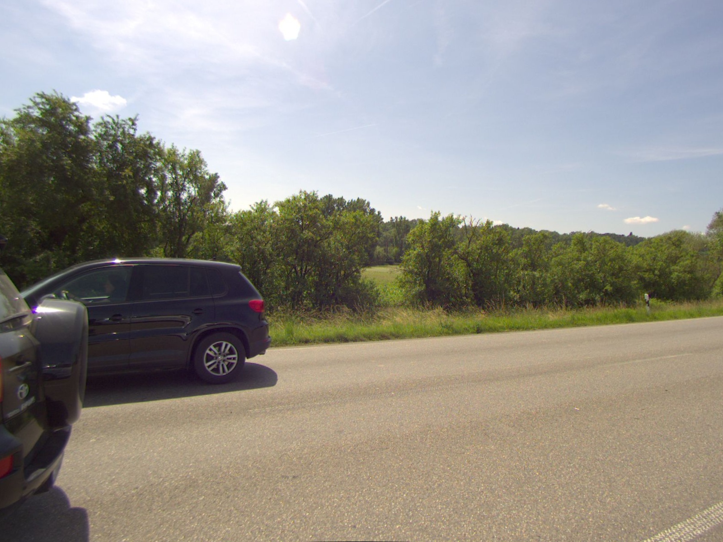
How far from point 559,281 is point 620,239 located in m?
9.42

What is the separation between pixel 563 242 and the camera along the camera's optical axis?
30.1 m

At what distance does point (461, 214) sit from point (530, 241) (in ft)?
21.1

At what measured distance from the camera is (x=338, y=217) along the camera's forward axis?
18.7 meters

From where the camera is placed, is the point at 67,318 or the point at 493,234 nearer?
the point at 67,318

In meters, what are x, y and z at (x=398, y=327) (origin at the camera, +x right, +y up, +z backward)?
(0.95, -1.37, -11.23)

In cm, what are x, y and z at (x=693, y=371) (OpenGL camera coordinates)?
(531, -155, -710)

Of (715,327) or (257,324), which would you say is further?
(715,327)

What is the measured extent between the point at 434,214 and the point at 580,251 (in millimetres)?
11532

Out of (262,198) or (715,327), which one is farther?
(262,198)

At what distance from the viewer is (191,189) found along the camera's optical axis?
1846 centimetres

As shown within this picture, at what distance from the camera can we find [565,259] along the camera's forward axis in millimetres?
26998

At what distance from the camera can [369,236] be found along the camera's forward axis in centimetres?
2100

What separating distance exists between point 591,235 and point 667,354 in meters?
24.2

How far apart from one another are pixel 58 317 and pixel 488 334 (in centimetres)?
1001

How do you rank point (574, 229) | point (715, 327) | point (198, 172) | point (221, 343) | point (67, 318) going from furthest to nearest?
point (574, 229), point (198, 172), point (715, 327), point (221, 343), point (67, 318)

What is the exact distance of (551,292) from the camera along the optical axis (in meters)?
27.7

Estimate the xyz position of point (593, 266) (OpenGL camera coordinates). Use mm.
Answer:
(15151, 287, -29059)

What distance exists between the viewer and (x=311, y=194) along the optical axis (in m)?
19.4

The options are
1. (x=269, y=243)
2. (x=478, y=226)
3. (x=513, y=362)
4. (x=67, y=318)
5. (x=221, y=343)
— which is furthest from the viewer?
(x=478, y=226)

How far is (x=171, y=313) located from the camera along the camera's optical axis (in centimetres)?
558

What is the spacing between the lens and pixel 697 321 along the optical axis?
1540 cm

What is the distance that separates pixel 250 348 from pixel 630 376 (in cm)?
562
